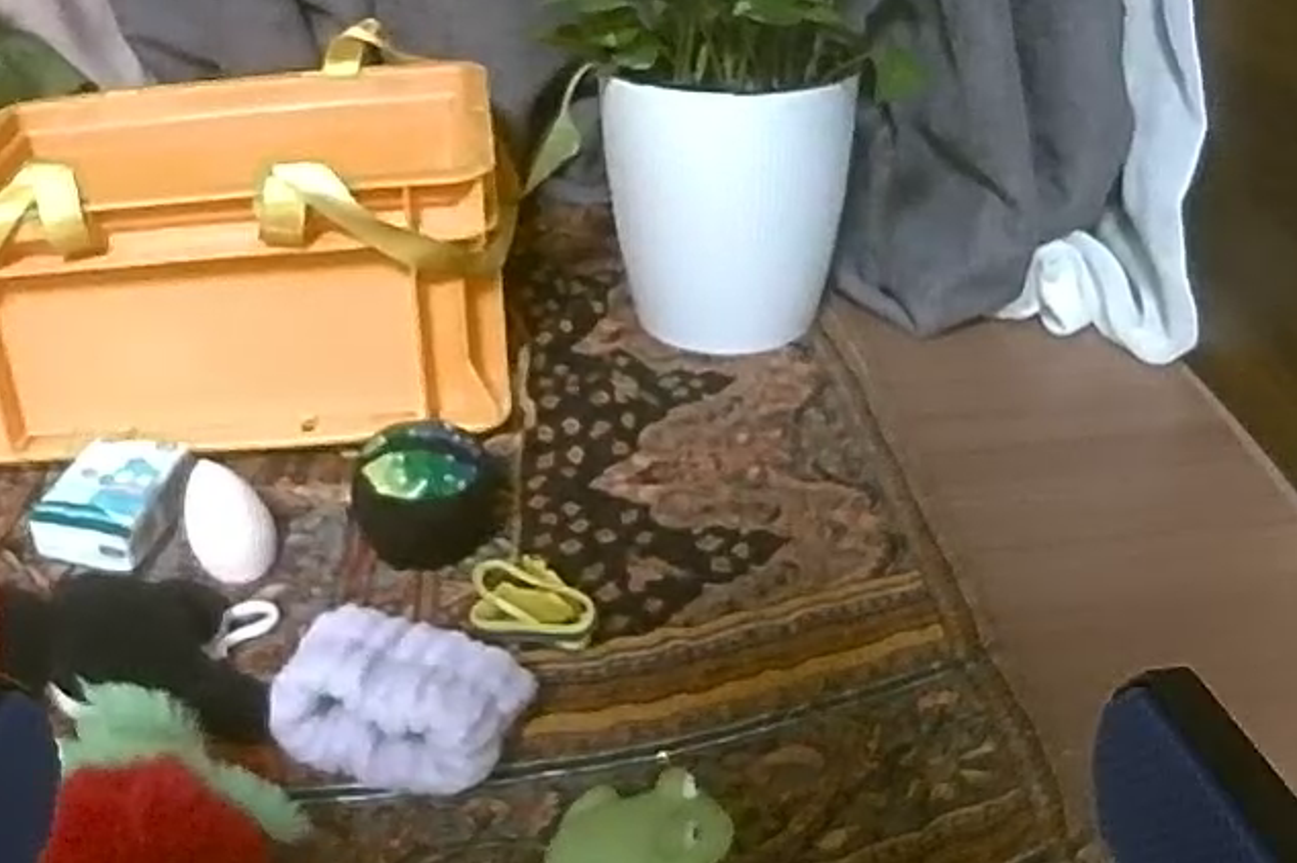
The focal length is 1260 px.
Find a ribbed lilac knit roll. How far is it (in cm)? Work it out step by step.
Position in the image: (399, 696)
Edges: (284, 662), (502, 745)
Span in the image = √((502 - 284)² + (745 - 662)²) = 233 px
Real span ≈ 8.0 cm
Distance = focal length × real span / span in the image = 1260 × 8.0 / 233 = 43.3 cm
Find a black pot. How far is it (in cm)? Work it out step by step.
Position in the image: (426, 502)
Edges: (350, 496), (506, 496)
Span in the image = 506 - 350 = 156 px
Real span ≈ 6.6 cm
Distance = focal length × real span / span in the image = 1260 × 6.6 / 156 = 53.3 cm
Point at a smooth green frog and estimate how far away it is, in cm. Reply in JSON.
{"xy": [641, 859], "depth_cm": 35.8}
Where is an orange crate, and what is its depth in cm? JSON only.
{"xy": [232, 266], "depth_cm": 57.0}
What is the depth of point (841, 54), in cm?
65.2
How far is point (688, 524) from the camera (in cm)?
55.6
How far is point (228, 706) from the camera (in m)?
0.435
